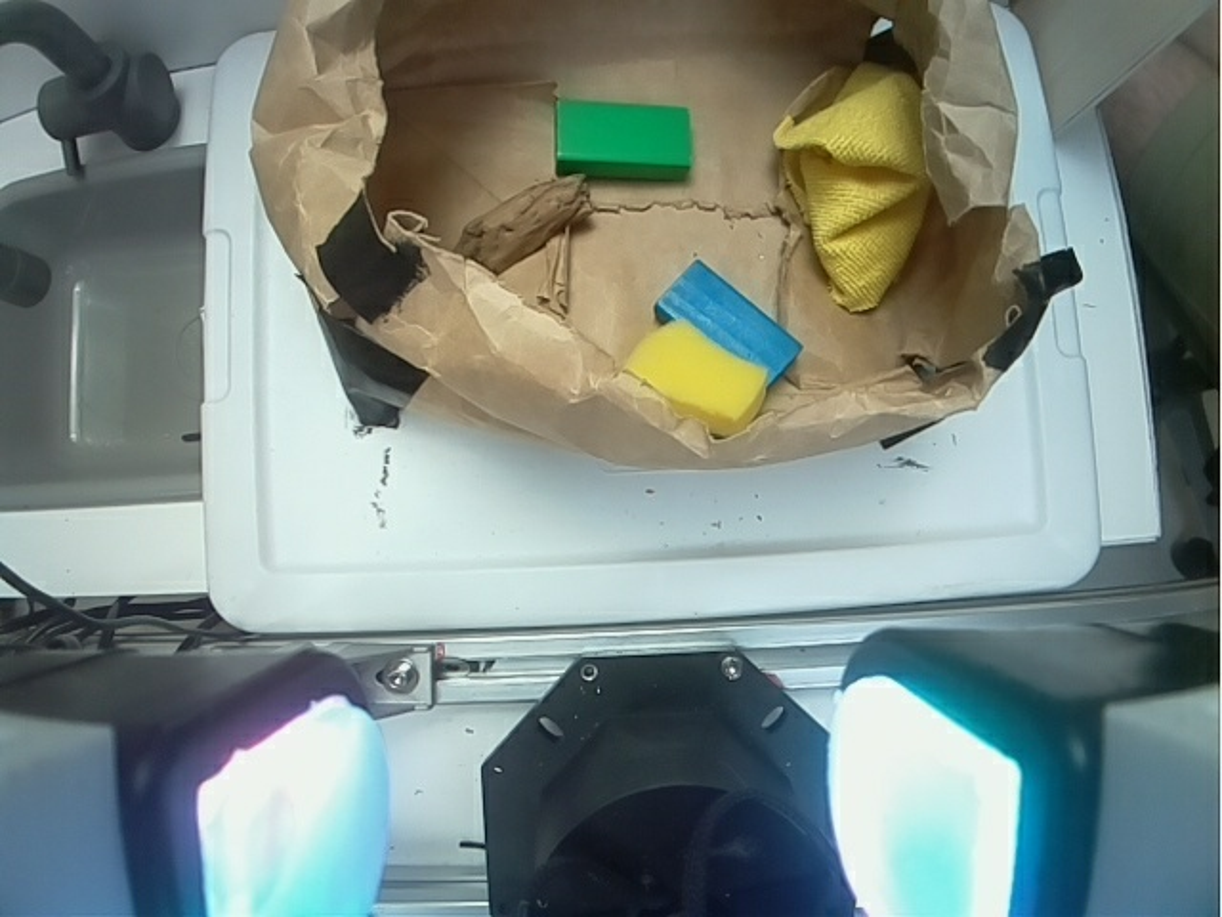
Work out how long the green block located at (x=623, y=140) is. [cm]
6.1

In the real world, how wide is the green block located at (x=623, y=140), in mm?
33

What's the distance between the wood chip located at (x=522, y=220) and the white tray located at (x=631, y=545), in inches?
5.9

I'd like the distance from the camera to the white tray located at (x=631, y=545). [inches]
11.1

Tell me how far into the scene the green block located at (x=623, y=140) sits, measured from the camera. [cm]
27.7

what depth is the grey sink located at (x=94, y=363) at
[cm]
30.3

